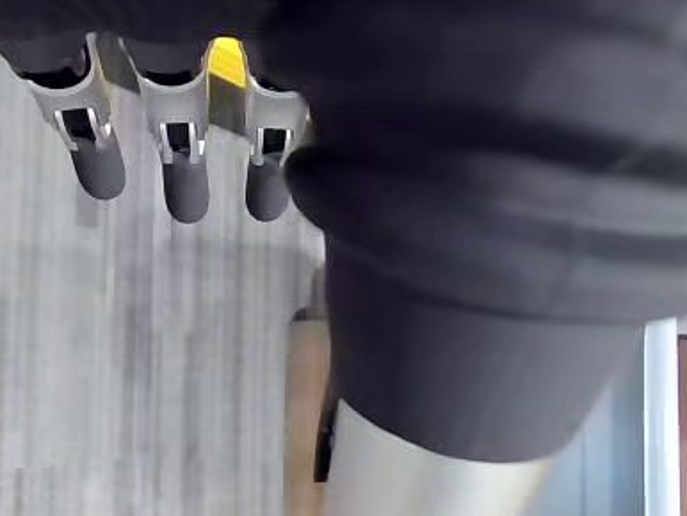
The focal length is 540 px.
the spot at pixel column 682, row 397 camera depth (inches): 20.3
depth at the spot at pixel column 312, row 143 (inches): 3.2
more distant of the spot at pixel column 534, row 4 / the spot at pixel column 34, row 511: spot at pixel column 34, row 511
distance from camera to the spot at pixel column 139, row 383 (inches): 25.7
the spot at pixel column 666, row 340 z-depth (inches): 20.4
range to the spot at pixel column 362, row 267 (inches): 3.0
